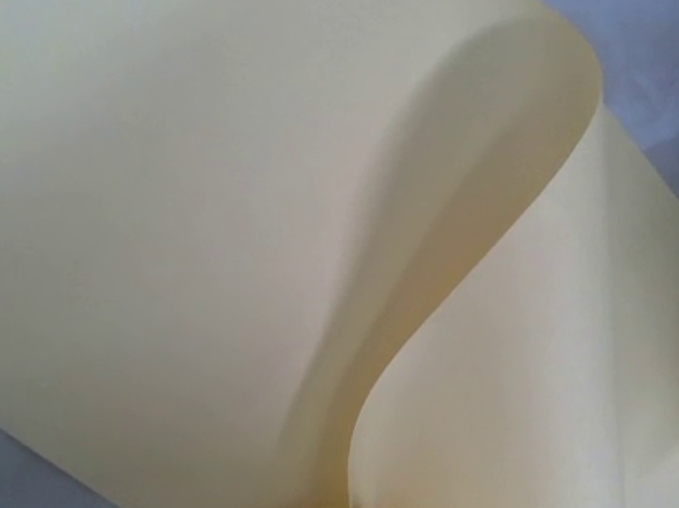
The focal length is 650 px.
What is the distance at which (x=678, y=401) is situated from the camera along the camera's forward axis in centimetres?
11.7

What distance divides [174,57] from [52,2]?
0.015m

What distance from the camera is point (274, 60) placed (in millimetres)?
88

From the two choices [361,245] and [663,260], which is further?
[663,260]

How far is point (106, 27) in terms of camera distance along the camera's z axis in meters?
0.081

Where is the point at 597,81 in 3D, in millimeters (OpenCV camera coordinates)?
(43, -29, 111)

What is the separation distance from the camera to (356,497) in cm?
9.1

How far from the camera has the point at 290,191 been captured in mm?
88

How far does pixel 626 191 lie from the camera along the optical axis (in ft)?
0.370

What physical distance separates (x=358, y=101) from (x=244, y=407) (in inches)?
1.76

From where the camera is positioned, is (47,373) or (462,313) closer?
(47,373)

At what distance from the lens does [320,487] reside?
0.089 metres

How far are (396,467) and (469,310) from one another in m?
0.026

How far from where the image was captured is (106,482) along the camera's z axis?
0.079 m

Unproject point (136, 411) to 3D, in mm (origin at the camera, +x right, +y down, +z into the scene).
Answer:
(-25, 20, 81)

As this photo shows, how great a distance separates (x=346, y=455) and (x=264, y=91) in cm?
5.1

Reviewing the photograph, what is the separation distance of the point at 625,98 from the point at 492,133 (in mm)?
30

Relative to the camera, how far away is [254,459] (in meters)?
0.086

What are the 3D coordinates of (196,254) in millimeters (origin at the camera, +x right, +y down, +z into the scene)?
(-18, 0, 84)
